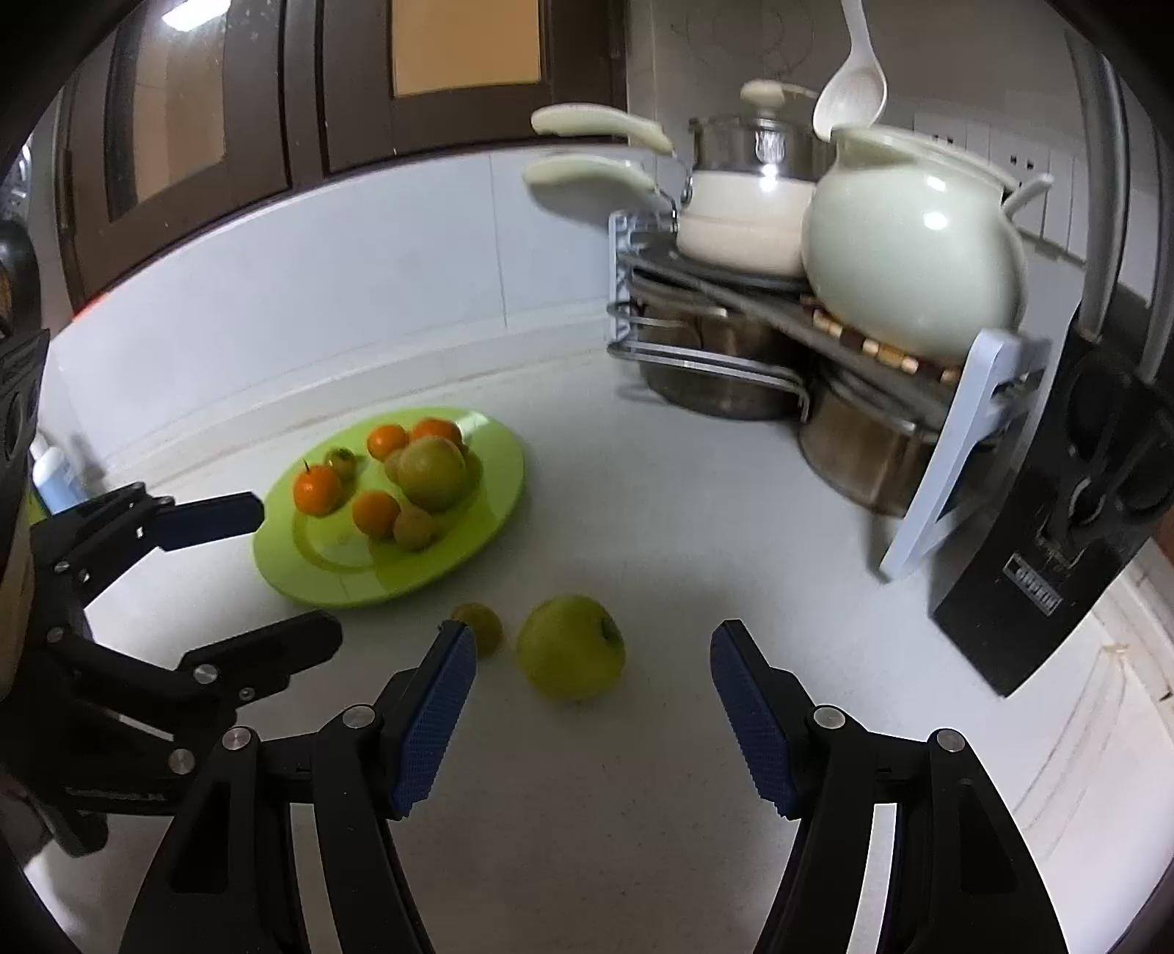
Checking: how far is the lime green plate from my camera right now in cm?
Its depth is about 31.7 centimetres.
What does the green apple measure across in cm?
About 4.7 centimetres.
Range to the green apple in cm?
Depth: 18.2 centimetres.
